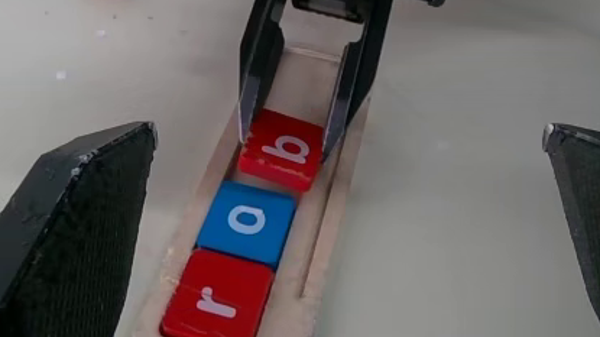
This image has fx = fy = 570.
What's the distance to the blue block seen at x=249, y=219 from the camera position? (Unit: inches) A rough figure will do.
roughly 8 inches

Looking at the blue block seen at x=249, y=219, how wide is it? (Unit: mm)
roughly 31 millimeters

